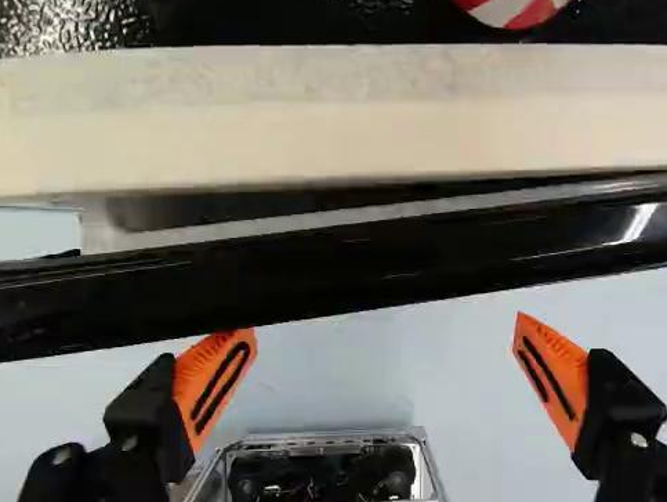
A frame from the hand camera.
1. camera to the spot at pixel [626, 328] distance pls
Looking through the camera, the spot at pixel [626, 328] is about 91.1 centimeters away.
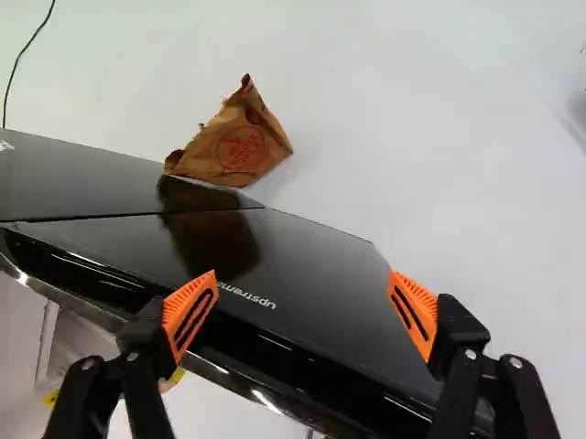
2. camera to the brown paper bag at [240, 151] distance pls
Looking through the camera, the brown paper bag at [240, 151] is about 78.8 centimeters away.
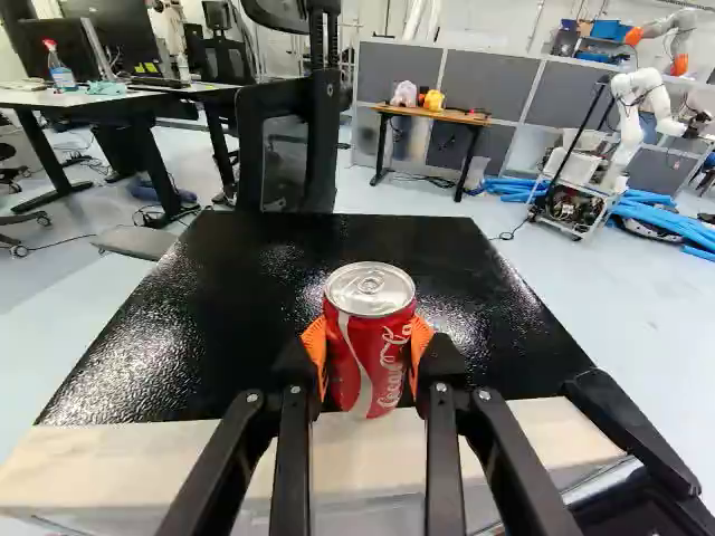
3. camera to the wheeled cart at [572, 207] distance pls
Looking through the camera, the wheeled cart at [572, 207] is about 219.8 centimeters away.
